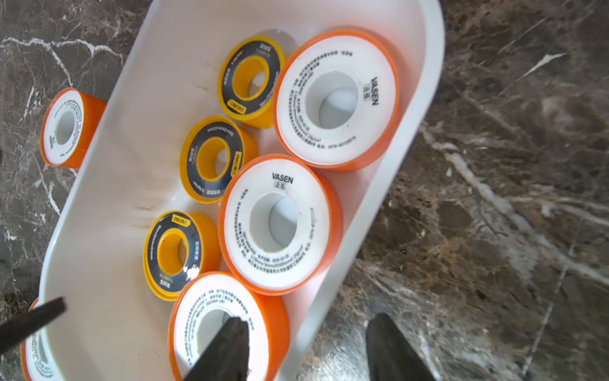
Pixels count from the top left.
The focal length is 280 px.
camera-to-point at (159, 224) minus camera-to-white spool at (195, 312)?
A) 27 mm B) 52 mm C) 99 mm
A
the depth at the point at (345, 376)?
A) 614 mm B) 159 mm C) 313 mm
B
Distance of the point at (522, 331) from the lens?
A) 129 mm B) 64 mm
A
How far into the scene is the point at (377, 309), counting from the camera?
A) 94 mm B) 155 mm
B
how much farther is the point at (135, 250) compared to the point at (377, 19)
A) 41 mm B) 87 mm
B
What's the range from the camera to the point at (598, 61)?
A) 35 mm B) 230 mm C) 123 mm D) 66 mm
C
